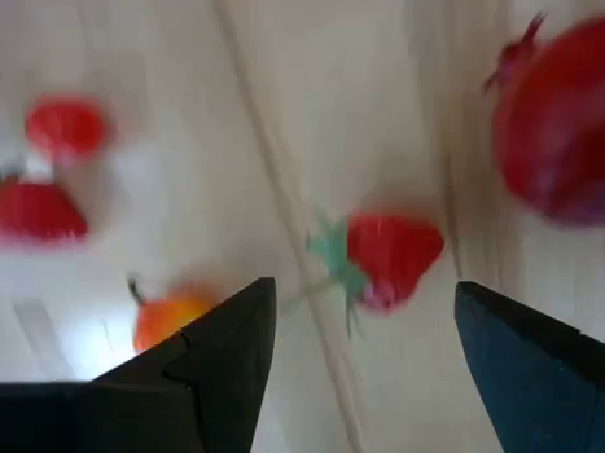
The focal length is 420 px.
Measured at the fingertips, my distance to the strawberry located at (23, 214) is 5.5 inches.
